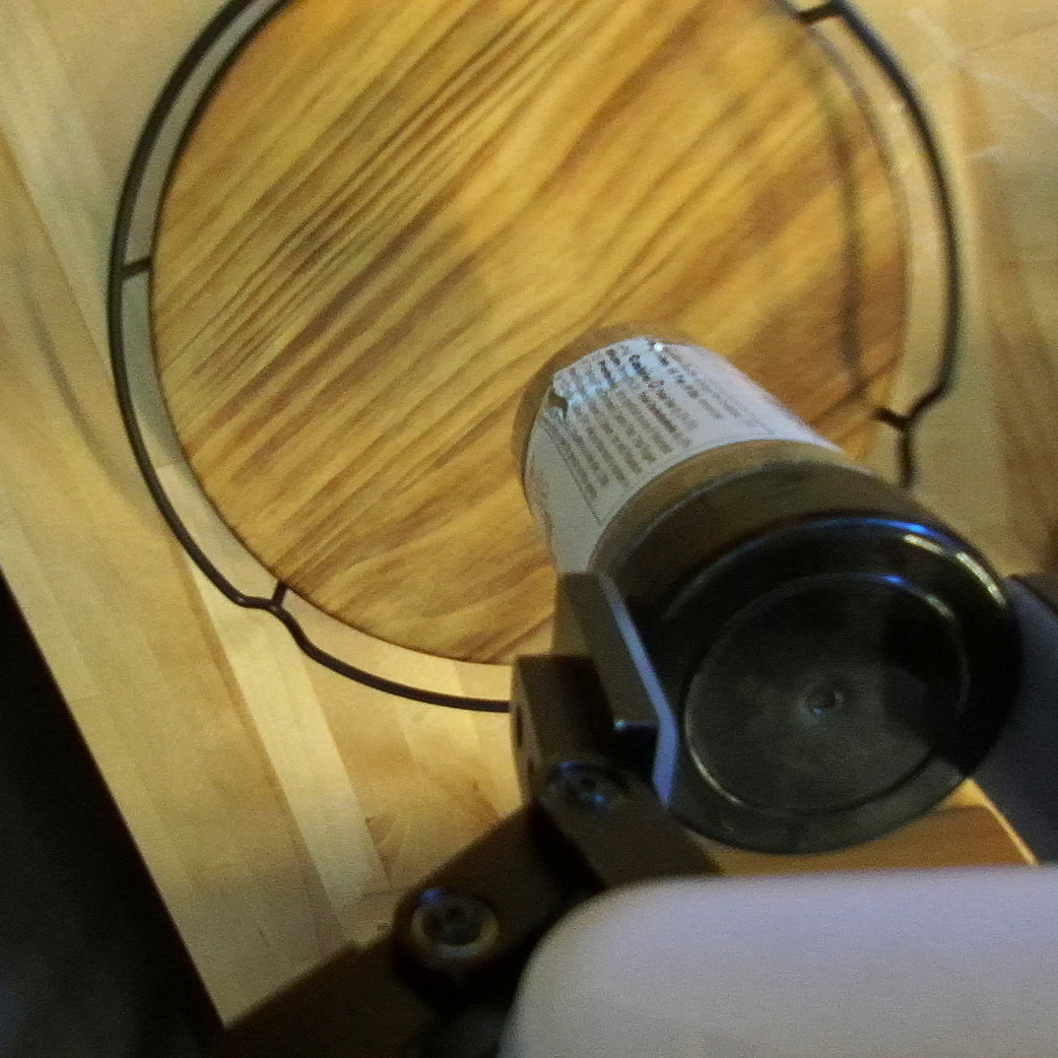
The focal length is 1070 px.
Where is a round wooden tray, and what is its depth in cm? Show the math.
Pixel: (488, 177)
Endpoints: (151, 331), (904, 331)
Size in the image = 904 - 151 = 753 px
True size ≈ 22.7 cm
Distance from the camera = focal length * true size / size in the image = 1070 * 22.7 / 753 = 32.3 cm
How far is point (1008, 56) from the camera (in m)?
0.305
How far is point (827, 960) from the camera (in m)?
0.075
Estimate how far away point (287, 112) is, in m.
0.307
